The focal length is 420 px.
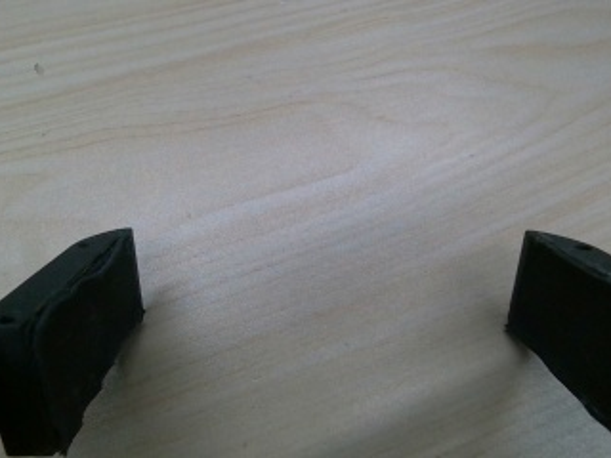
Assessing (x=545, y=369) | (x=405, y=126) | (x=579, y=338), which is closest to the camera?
(x=579, y=338)

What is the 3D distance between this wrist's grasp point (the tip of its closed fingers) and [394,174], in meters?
0.032

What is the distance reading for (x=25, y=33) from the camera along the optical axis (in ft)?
0.469

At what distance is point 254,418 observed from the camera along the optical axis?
0.301 ft

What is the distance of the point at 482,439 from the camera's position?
92mm

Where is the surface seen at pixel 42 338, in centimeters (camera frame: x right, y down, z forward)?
(-3.8, 1.6, 5.8)

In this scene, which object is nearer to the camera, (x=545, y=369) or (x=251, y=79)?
(x=545, y=369)

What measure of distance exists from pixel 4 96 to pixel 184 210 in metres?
0.077

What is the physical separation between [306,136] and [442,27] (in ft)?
0.227

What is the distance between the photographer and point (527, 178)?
12.2 cm

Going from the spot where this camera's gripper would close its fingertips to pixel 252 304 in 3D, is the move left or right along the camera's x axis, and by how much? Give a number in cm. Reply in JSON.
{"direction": "left", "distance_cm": 1.8}

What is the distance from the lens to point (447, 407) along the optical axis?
9.5 centimetres

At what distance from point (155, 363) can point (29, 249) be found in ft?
0.158

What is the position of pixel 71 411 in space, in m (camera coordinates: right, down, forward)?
(-0.038, 0.029, 0.064)

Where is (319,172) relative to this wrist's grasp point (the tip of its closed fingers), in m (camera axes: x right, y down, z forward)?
(-0.001, -0.024, 0.007)

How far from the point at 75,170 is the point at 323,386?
92mm

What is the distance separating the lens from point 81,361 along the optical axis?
0.220ft

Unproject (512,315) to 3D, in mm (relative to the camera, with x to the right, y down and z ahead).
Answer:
(50, 21, 102)

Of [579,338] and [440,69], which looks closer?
[579,338]

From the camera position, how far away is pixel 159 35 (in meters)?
0.144

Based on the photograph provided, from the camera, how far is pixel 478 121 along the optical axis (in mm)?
131

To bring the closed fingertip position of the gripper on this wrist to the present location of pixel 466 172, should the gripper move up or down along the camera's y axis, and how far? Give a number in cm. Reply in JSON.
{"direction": "up", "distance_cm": 2.4}

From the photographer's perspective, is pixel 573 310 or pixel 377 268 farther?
pixel 377 268

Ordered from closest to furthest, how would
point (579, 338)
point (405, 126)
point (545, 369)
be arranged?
point (579, 338)
point (545, 369)
point (405, 126)

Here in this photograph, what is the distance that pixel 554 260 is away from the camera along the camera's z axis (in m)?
0.079

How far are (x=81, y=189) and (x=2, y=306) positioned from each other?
64mm
